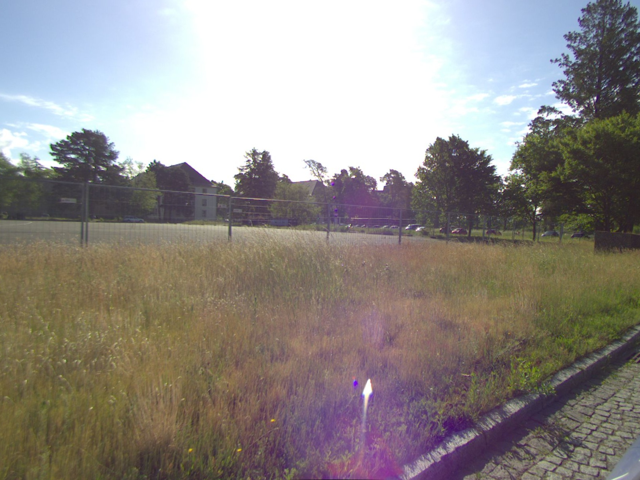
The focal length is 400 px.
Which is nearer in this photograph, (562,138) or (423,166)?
(562,138)

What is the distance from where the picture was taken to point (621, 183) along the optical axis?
28.7 meters

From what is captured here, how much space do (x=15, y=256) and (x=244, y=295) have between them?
109 inches

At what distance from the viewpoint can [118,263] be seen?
5.73 m

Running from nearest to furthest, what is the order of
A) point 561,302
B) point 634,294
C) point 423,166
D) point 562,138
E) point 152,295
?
point 152,295, point 561,302, point 634,294, point 562,138, point 423,166

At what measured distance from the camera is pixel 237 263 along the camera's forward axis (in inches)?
275

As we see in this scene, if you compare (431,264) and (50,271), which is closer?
(50,271)

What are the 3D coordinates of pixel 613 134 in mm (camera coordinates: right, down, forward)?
(23172, -7995, 30243)

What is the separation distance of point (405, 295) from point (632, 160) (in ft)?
107

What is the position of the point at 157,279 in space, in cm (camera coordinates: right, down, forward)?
(-230, 54, 575)

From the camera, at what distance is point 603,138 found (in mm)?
30001

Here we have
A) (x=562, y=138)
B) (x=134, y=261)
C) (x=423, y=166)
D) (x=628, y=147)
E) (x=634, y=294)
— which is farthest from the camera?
(x=423, y=166)

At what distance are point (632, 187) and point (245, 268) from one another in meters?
32.8

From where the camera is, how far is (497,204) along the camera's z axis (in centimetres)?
3808

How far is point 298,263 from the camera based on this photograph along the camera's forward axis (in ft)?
22.9

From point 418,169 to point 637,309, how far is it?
41.7 metres

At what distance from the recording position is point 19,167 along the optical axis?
80628 mm

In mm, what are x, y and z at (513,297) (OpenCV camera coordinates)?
(2955, 852, 5952)

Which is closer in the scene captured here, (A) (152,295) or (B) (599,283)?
(A) (152,295)

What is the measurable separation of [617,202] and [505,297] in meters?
32.3

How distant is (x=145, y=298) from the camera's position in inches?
177

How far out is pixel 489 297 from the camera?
20.4 ft

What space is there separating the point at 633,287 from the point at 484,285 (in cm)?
452
